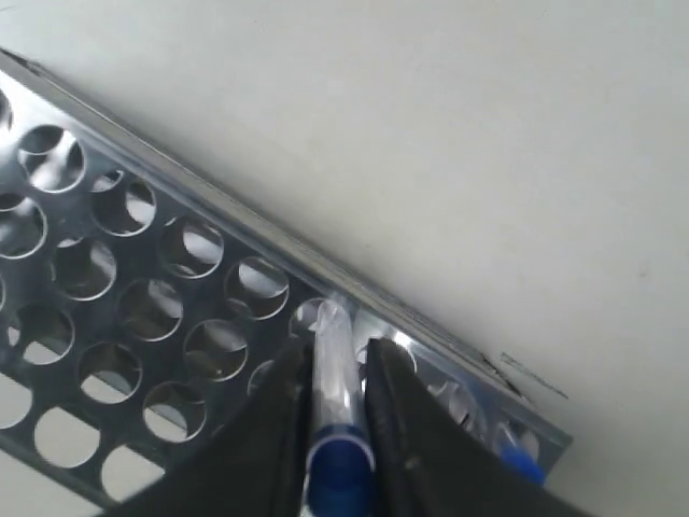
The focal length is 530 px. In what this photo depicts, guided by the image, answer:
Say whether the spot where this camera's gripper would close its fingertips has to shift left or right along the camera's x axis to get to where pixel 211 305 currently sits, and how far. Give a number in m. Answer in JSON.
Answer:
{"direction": "left", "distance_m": 0.043}

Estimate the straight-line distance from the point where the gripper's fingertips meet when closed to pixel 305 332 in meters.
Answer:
0.06

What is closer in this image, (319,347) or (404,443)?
(404,443)

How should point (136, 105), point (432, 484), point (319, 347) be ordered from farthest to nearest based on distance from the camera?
point (136, 105) > point (319, 347) > point (432, 484)

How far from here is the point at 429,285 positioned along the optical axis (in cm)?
26.7

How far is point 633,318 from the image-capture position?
27.1 centimetres

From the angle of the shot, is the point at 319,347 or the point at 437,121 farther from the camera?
the point at 437,121

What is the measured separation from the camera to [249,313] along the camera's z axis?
0.587 feet

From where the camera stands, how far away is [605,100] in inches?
10.26

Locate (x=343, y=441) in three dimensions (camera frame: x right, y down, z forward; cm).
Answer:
(0.0, 3.1, 8.1)

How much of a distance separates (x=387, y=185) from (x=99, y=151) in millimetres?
135

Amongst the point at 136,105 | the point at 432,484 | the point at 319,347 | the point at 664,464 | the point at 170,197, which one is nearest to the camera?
the point at 432,484

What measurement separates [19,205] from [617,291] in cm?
26.3

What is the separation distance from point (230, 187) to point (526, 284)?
0.15 metres

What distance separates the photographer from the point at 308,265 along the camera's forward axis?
0.589 feet

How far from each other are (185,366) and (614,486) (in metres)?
0.23

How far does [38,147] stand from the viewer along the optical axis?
0.556ft

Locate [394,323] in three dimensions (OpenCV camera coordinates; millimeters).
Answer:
(17, 30, 180)

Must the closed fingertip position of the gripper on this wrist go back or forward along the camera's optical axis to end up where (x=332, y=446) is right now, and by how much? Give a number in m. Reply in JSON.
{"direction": "back", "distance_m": 0.039}

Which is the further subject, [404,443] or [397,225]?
[397,225]

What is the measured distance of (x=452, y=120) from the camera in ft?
0.85

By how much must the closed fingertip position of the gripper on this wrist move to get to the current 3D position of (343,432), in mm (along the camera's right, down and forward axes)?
(1, -1, -38)

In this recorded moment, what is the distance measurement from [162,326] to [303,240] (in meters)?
0.10

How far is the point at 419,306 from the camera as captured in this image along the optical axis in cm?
26.7

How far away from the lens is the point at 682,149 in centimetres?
26.4

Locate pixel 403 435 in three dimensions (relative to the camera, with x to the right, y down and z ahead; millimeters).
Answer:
(9, 30, 79)

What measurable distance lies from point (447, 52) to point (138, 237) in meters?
0.17
